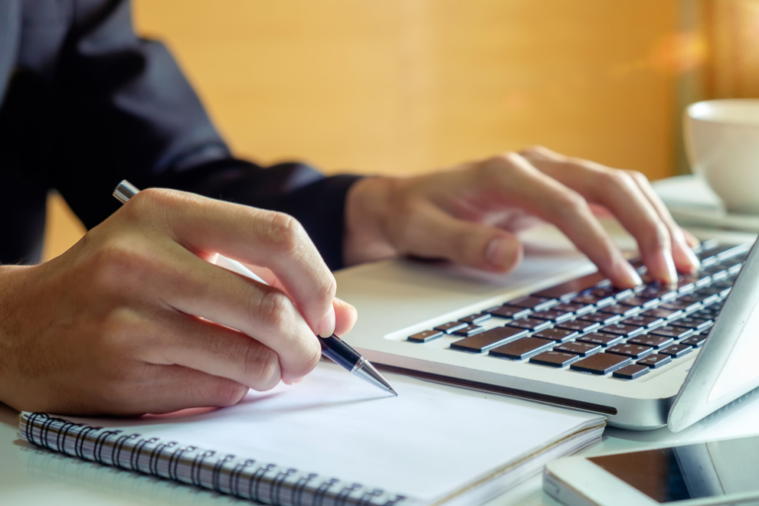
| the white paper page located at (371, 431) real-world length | 198 millimetres |
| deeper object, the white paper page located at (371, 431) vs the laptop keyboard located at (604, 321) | The laptop keyboard |
